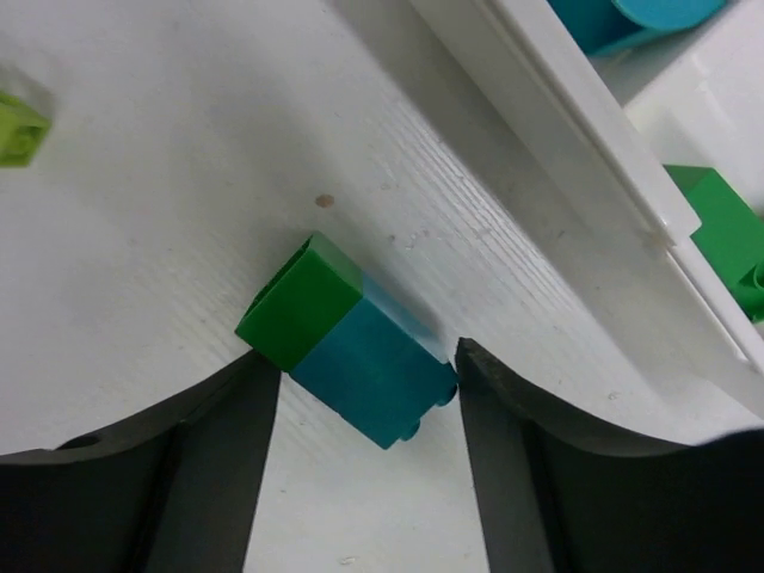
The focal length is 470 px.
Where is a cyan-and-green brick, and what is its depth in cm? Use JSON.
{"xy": [322, 321], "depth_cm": 12.2}
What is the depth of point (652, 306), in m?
0.165
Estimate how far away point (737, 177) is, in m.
0.156
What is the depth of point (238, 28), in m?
0.134
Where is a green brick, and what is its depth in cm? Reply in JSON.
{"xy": [316, 287], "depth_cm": 12.0}
